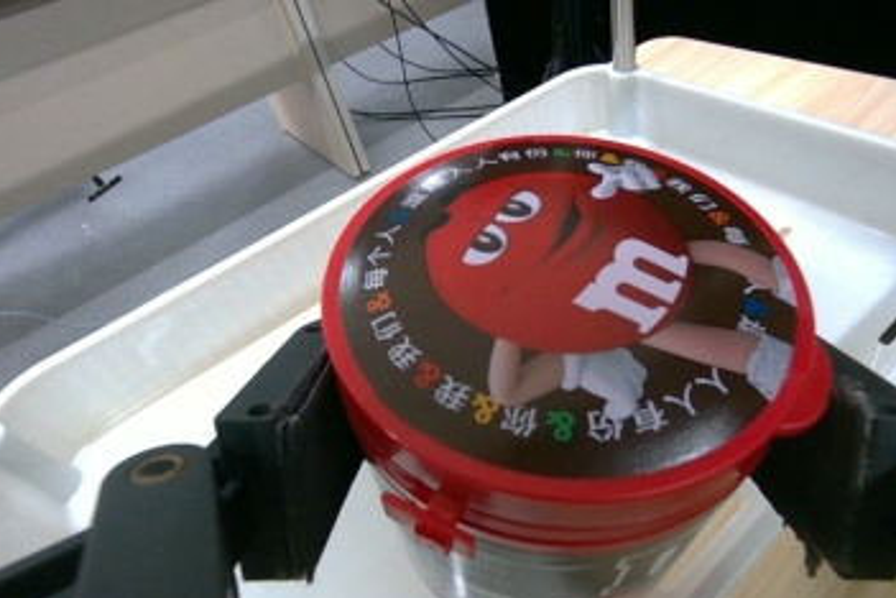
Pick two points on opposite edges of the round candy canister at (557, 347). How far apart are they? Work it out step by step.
Physical size: about 7.0 cm
Opposite edges: (392, 513), (720, 184)
Size in the image = sqrt((720 - 392)^2 + (513 - 184)^2) = 465 px
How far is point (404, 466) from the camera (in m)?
0.065
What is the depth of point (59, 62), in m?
1.089
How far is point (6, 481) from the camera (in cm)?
18.6
